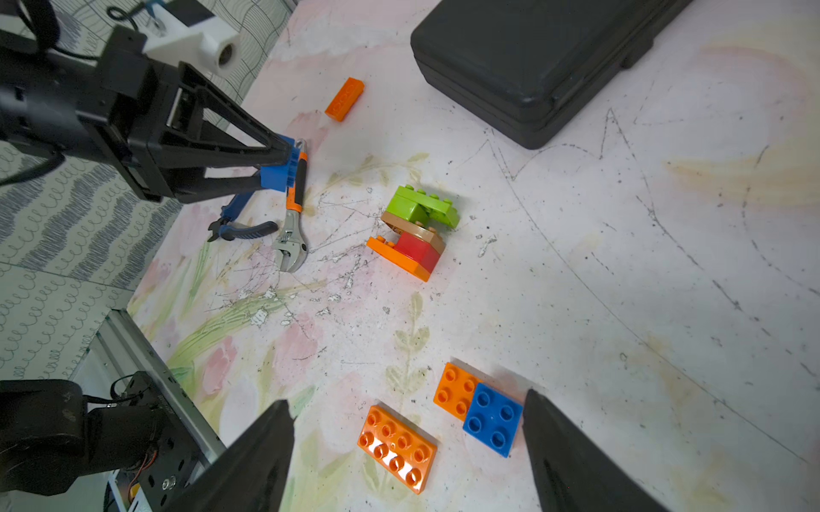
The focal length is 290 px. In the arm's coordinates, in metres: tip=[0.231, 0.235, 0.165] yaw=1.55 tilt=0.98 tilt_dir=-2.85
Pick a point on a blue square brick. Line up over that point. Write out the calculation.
Blue square brick: pixel (492, 426)
Spot straight below the gripper: (483, 406)
Gap right in the picture ≈ 0.003 m
Gap up in the picture ≈ -0.011 m
Picture right, in the arm's axes = (cos(yaw), sin(yaw)) = (cos(1.55), sin(1.55)) = (0.021, 1.000)
Picture up, in the arm's axes = (-sin(yaw), cos(yaw)) = (-1.000, 0.021)
Move = gap right × picture right + gap up × picture up = 0.003 × (0.021, 1.000) + (-0.011) × (-1.000, 0.021) = (0.011, 0.003) m
New position = tip + move = (0.231, 0.235) + (0.011, 0.003) = (0.242, 0.238) m
Length of the move = √(0.011² + 0.003²) = 0.011 m
Already lined up (within 0.02 m)? 0.011 < 0.02, so yes
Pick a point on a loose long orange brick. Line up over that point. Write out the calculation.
Loose long orange brick: pixel (397, 448)
Spot straight below the gripper: (483, 406)
Gap right in the picture ≈ -0.077 m
Gap up in the picture ≈ -0.030 m
Picture right, in the arm's axes = (cos(yaw), sin(yaw)) = (cos(1.55), sin(1.55)) = (0.021, 1.000)
Picture up, in the arm's axes = (-sin(yaw), cos(yaw)) = (-1.000, 0.021)
Move = gap right × picture right + gap up × picture up = -0.077 × (0.021, 1.000) + (-0.030) × (-1.000, 0.021) = (0.028, -0.078) m
New position = tip + move = (0.231, 0.235) + (0.028, -0.078) = (0.259, 0.157) m
Length of the move = √(0.028² + (-0.078)²) = 0.083 m
Already lined up (within 0.02 m)? 0.083 ≥ 0.02, so no
